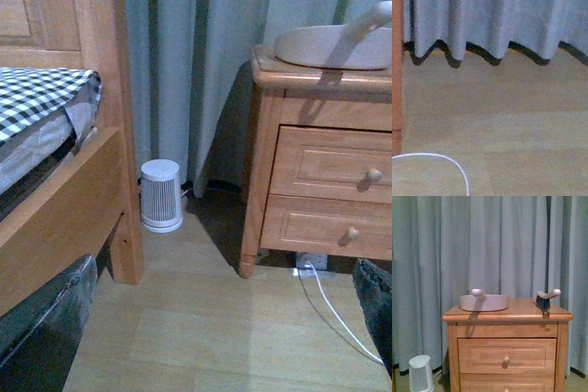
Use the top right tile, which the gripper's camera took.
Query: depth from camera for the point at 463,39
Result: About 106.8cm.
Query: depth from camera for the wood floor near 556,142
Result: About 92.0cm.
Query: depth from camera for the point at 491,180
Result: About 81.1cm.
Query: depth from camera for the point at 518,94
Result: About 105.3cm.
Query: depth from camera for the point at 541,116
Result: About 98.9cm.
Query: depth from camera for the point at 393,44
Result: About 63.5cm.
